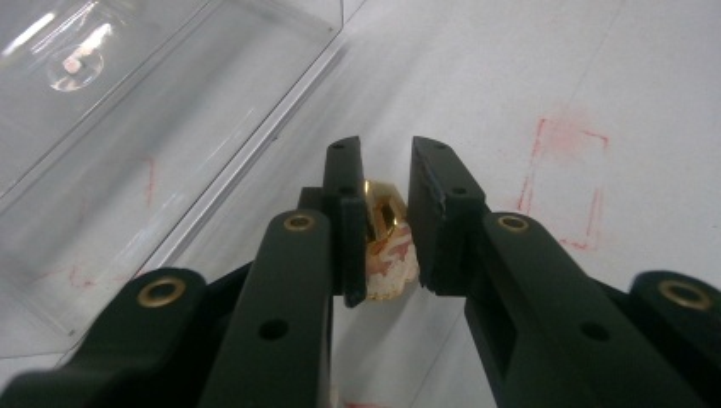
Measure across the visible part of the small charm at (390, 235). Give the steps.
Physical size ≈ 3.4 cm
Opposite edges: (390, 183), (392, 297)
Size in the image = sqrt((392 - 390)^2 + (297 - 183)^2) = 114 px
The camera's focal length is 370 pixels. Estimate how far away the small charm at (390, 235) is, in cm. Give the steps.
Distance from the camera = focal length * physical size / size in the image = 370 * 3.4 / 114 = 11.0 cm
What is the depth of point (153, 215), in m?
0.124
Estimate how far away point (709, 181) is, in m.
0.124
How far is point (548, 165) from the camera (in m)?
0.127
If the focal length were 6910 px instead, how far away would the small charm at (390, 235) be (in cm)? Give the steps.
Distance from the camera = focal length * physical size / size in the image = 6910 * 3.4 / 114 = 206.1 cm
